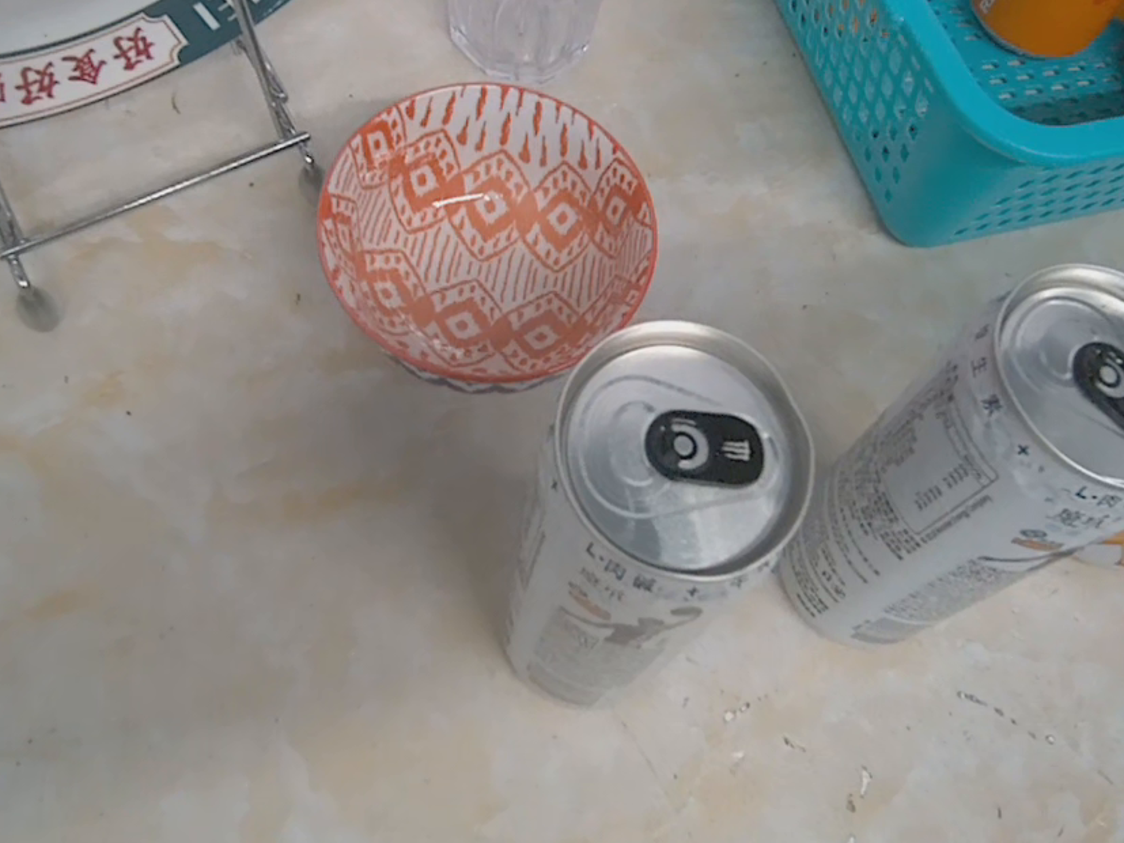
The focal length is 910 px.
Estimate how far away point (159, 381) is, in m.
0.329
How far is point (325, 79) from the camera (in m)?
0.396
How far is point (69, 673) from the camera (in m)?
0.285
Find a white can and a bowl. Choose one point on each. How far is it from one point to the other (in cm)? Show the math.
White can: pixel (676, 471), depth ≈ 18.3 cm
Bowl: pixel (485, 204), depth ≈ 35.5 cm
Offset in the image plane ≈ 9.0 cm
Depth offset = 35.5 − 18.3 = 17.2 cm
Distance = √(offset in the image plane² + depth offset²) = √(9.0² + 17.2²) = 19.4 cm
